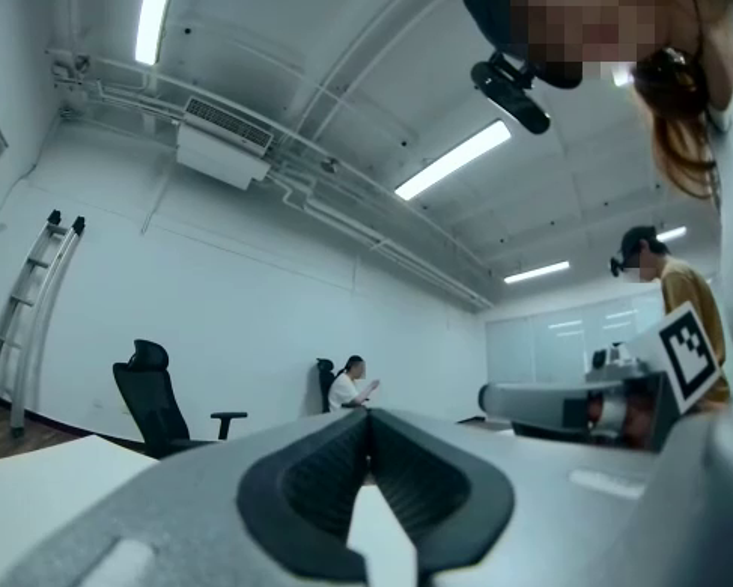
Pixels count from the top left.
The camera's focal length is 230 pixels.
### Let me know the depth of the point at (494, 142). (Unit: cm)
Roughly 146.4 cm.

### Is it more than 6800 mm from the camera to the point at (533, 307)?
No

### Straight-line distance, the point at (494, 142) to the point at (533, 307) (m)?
3.759 m

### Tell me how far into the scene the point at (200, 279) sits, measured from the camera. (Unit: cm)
The point at (200, 279) sits about 189.1 cm away.

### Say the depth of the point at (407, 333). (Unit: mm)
Approximately 3447 mm.

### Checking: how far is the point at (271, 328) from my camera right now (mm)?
It's 2234 mm away.

